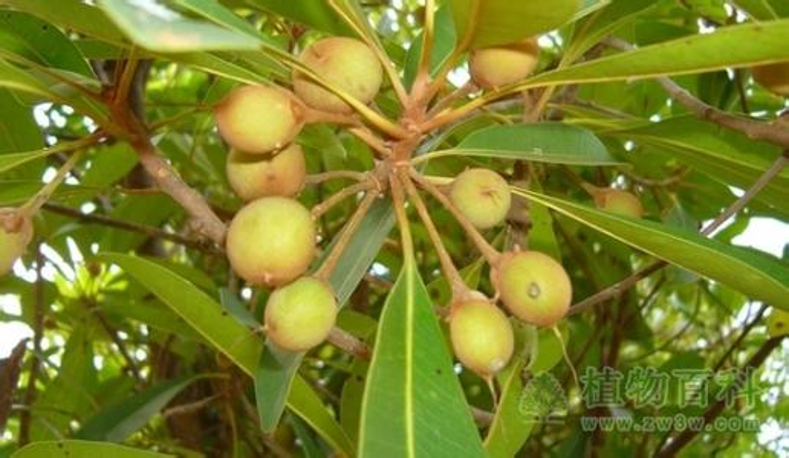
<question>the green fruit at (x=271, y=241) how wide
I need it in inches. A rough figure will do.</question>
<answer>1 inch</answer>
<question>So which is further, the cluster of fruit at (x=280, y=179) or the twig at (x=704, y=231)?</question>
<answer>the twig</answer>
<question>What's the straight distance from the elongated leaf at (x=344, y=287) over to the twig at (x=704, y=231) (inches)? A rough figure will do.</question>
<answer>6 inches</answer>
